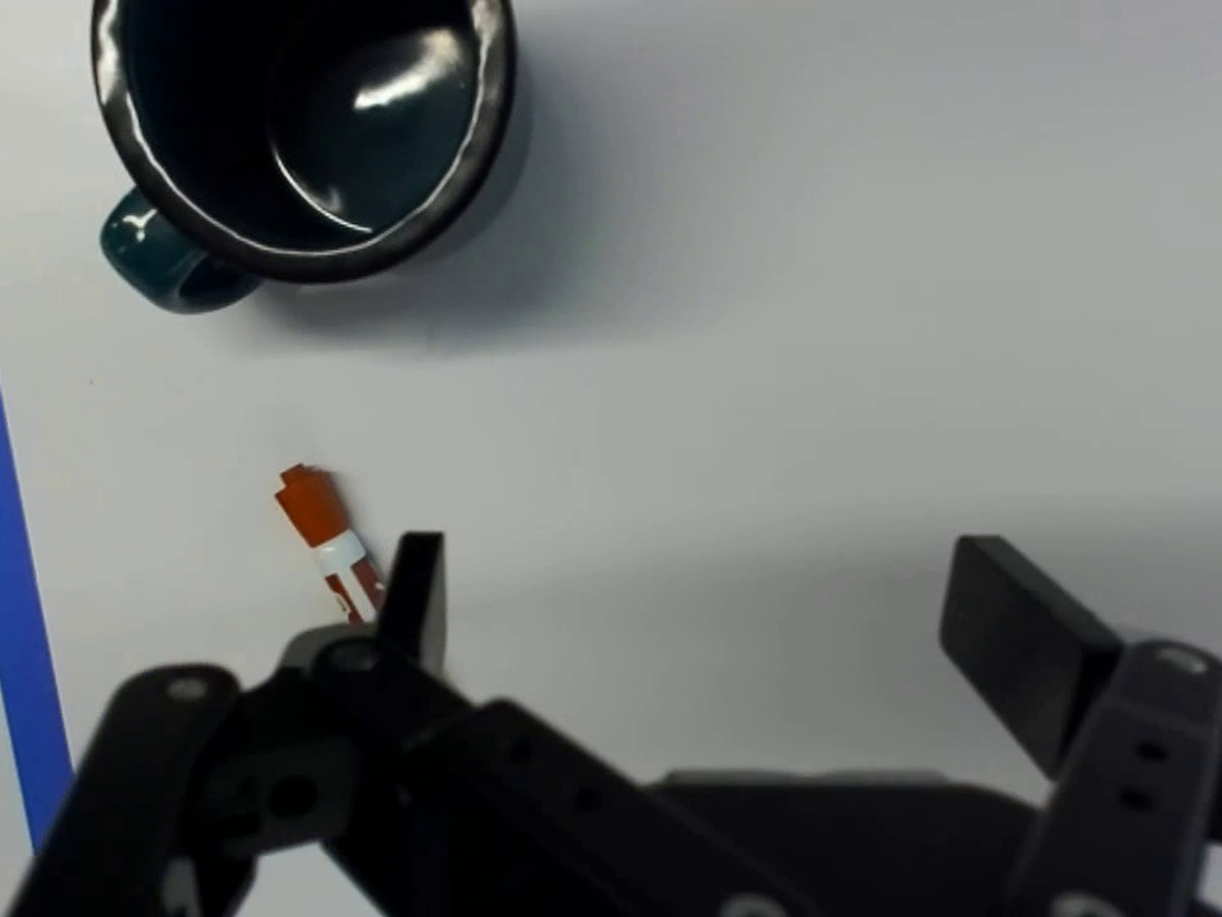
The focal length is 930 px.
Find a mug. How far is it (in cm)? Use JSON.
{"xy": [309, 112], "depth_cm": 29.1}
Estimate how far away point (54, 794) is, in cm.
37.8
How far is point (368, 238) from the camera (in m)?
0.225
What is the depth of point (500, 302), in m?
0.316
